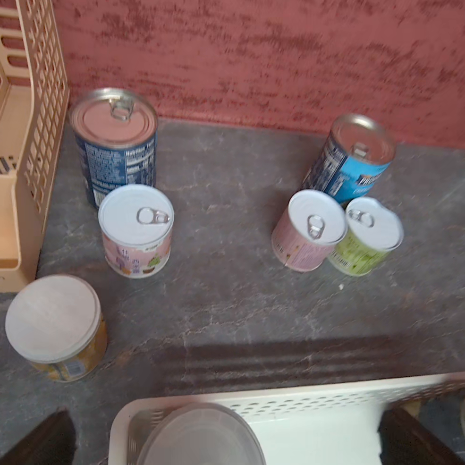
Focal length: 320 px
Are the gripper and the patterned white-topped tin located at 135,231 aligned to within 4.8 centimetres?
No
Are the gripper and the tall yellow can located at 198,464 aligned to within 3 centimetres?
No
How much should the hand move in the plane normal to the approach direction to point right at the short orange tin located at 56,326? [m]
Left 0.130 metres, down 0.074 metres
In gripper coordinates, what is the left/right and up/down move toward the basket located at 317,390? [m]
Right 0.073 metres, down 0.126 metres
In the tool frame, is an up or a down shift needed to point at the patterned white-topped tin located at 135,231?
Down
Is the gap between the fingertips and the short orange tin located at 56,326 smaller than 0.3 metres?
Yes
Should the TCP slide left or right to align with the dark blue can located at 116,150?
Left
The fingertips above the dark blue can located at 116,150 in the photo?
No
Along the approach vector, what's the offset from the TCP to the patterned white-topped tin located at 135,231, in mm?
Around 228 millimetres
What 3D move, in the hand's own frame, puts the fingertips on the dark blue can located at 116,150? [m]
Left 0.105 metres, up 0.026 metres, forward 0.249 metres
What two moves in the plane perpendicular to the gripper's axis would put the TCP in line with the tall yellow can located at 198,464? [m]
Left 0.013 metres, down 0.073 metres
